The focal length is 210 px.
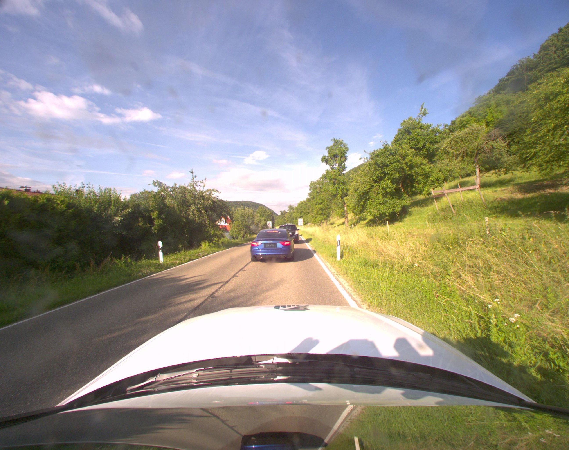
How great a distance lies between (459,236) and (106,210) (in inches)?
580

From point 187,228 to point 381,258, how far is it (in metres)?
19.3

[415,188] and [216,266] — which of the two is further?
[415,188]

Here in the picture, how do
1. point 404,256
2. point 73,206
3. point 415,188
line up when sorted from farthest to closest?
1. point 415,188
2. point 73,206
3. point 404,256

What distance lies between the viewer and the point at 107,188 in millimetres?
11853

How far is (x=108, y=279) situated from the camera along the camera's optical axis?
247 inches

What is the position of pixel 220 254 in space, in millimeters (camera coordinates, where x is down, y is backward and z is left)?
(1743, -12258, 3904)

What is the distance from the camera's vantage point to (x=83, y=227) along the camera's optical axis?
9538 mm

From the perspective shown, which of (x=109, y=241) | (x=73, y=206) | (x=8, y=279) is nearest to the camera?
(x=8, y=279)

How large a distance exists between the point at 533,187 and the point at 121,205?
24.9 m

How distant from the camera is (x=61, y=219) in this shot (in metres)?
8.52

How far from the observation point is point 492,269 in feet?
13.9

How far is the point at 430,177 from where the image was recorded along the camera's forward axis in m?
18.6

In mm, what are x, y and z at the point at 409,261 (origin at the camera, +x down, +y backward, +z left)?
(995, -5730, -3255)

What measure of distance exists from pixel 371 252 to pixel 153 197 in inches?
511

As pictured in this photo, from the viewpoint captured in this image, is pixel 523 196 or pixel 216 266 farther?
pixel 523 196

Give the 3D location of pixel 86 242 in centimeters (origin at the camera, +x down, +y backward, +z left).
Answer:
(86, -993, 942)

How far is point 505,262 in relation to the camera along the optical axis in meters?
3.70

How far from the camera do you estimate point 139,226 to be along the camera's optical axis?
37.5 ft

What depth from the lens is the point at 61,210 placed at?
8565 mm

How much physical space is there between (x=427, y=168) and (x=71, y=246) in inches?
865

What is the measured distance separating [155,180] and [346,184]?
17.4 m

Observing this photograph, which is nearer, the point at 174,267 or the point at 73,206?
the point at 174,267
